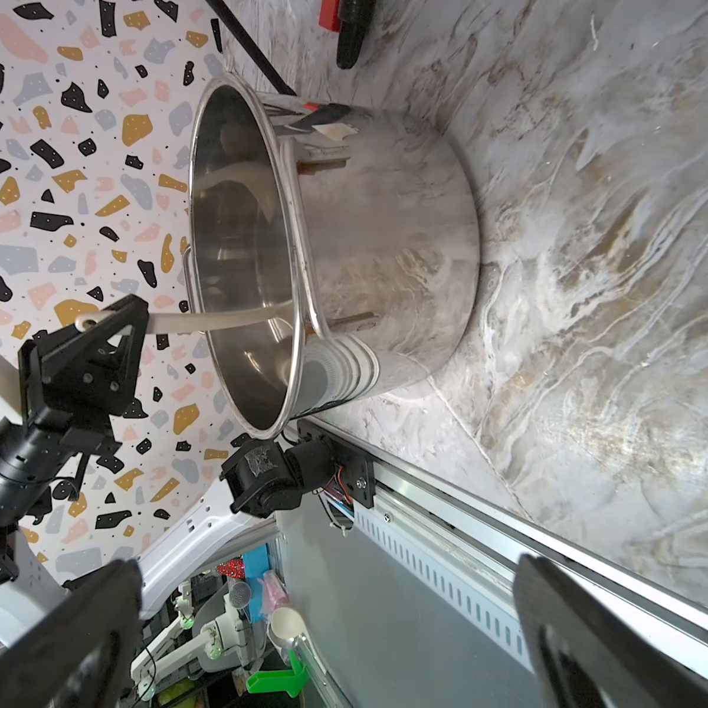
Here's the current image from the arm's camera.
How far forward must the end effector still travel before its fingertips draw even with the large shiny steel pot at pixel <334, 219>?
approx. 18.4cm

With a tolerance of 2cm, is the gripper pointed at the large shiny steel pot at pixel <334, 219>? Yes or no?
no

